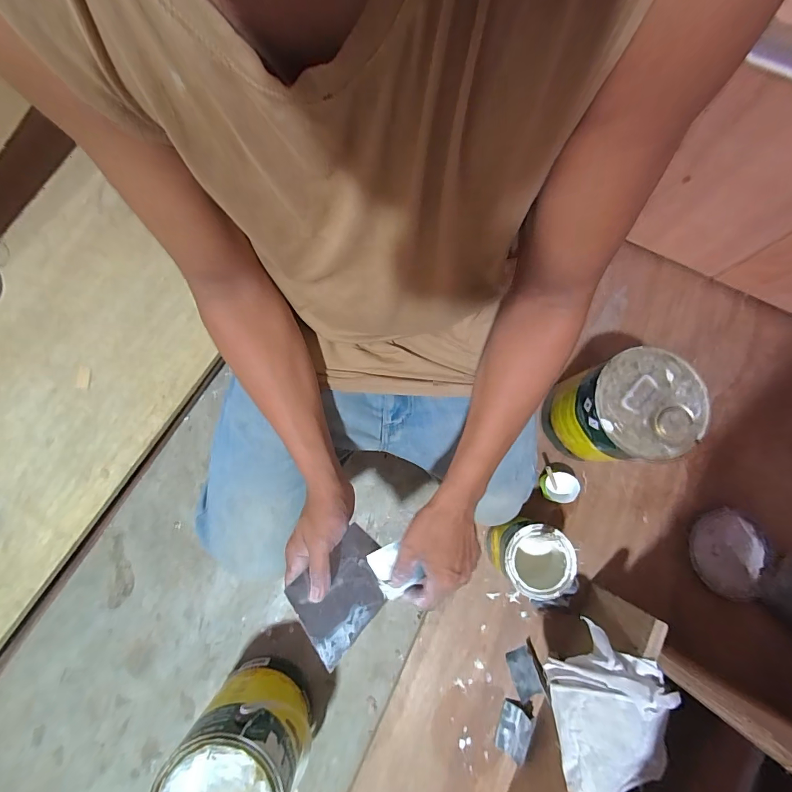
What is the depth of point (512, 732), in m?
0.64
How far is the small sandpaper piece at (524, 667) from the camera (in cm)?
65.5
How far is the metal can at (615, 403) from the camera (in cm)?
66.0
